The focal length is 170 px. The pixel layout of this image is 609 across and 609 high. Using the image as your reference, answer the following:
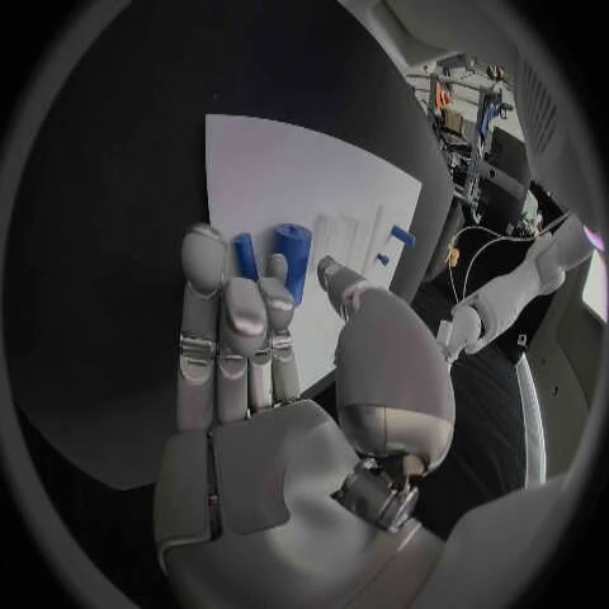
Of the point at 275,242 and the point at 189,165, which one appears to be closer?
the point at 189,165

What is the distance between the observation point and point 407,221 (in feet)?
0.992

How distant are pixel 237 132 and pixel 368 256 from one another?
0.771ft

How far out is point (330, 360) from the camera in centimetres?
39.3

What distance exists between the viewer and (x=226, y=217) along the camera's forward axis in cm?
12.1

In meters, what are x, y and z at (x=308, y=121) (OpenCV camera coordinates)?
(0.009, -0.130, 0.119)

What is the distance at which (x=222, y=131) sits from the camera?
89mm

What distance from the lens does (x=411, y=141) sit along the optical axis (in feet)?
0.661

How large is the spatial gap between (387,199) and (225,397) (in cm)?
28.6

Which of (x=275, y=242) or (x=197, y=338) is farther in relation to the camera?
(x=275, y=242)

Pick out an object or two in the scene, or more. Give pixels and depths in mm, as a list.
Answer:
- cylinders (292, 254): 137 mm

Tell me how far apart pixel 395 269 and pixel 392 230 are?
0.477ft

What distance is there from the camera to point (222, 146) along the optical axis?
0.095m

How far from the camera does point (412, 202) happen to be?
0.285m

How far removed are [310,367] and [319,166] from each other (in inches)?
11.34

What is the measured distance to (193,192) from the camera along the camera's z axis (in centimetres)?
10.0

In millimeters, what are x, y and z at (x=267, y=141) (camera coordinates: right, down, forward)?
(-25, -102, 110)

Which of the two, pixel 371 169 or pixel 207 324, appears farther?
pixel 371 169
